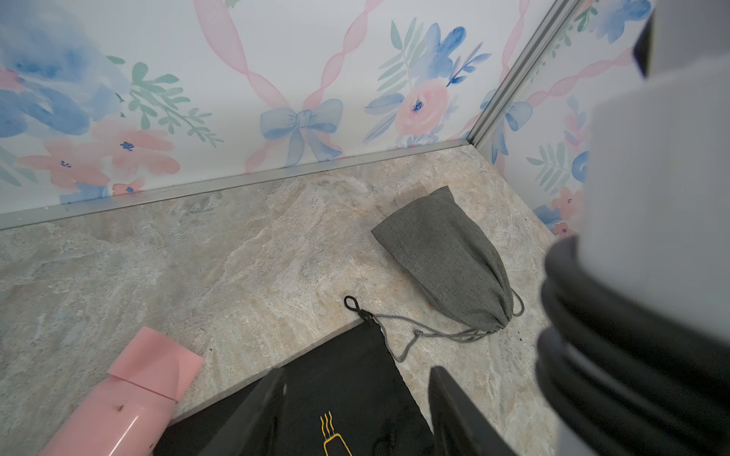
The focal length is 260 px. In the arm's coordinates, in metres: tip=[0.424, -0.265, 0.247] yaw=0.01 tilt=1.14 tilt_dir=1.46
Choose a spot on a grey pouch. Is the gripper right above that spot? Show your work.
Grey pouch: pixel (432, 238)
Where the gripper would land: (305, 417)
Gap right in the picture ≈ 0.156 m
Gap up in the picture ≈ 0.207 m
Picture right, in the arm's axes = (cos(yaw), sin(yaw)) = (cos(0.01), sin(0.01)) = (1.000, 0.010)
Picture up, in the arm's axes = (-sin(yaw), cos(yaw)) = (-0.010, 1.000)
Move = gap right · picture right + gap up · picture up = 0.156 · (1.000, 0.010) + 0.207 · (-0.010, 1.000) = (0.154, 0.209) m
Goal = tip + move = (0.424, -0.265) + (0.154, 0.209) = (0.578, -0.056) m
Distance to move = √(0.154² + 0.209²) = 0.260 m
Lined up (within 0.02 m)? 0.260 ≥ 0.02, so no
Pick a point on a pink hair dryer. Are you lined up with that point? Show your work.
Pink hair dryer: pixel (118, 423)
Where the gripper would land: (305, 417)
Gap right in the picture ≈ -0.144 m
Gap up in the picture ≈ -0.009 m
Picture right, in the arm's axes = (cos(yaw), sin(yaw)) = (cos(0.01), sin(0.01)) = (1.000, 0.010)
Picture up, in the arm's axes = (-sin(yaw), cos(yaw)) = (-0.010, 1.000)
Move = gap right · picture right + gap up · picture up = -0.144 · (1.000, 0.010) + (-0.009) · (-0.010, 1.000) = (-0.144, -0.010) m
Goal = tip + move = (0.424, -0.265) + (-0.144, -0.010) = (0.280, -0.275) m
Distance to move = √((-0.144)² + (-0.010)²) = 0.144 m
Lined up (within 0.02 m)? 0.144 ≥ 0.02, so no
